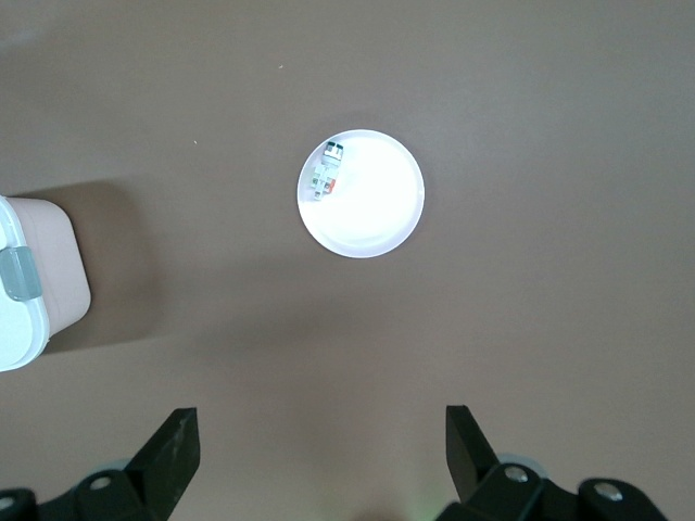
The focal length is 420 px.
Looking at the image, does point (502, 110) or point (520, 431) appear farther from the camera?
point (520, 431)

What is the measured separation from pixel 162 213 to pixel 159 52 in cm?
23.2

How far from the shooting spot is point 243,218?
0.637 m

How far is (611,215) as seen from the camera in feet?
2.017

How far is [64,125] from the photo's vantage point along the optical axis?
2.046 ft

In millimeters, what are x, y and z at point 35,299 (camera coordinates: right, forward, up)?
(-390, 515, -46)

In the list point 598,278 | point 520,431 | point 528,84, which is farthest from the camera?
point 520,431

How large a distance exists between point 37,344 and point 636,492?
0.631 metres

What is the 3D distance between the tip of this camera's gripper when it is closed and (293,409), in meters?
0.559

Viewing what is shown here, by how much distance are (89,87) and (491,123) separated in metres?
0.589

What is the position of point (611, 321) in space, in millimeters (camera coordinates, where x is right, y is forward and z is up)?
(402, 641, -92)

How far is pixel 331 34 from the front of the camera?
58.8 centimetres

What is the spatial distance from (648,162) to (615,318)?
0.236 metres

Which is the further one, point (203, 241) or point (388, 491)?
point (388, 491)

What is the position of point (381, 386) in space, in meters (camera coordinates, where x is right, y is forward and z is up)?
(0.050, 0.673, -0.200)

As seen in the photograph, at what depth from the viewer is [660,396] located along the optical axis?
65.8cm

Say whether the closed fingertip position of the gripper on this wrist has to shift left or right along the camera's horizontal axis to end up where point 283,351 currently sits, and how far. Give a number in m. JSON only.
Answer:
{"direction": "left", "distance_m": 0.095}

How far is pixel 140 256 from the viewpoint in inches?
25.70

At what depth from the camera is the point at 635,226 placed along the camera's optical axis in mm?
616

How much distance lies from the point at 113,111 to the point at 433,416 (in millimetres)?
682

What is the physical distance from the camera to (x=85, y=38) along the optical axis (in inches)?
23.70

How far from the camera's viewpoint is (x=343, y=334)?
0.661m

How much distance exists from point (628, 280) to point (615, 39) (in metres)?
0.344

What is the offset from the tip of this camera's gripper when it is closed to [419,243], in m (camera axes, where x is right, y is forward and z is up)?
(0.115, 0.469, 0.088)

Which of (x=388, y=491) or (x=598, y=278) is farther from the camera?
(x=388, y=491)

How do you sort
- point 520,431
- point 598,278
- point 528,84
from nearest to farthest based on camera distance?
1. point 528,84
2. point 598,278
3. point 520,431

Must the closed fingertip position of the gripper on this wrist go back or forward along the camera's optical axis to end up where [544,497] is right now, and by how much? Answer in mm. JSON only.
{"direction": "back", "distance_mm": 65}
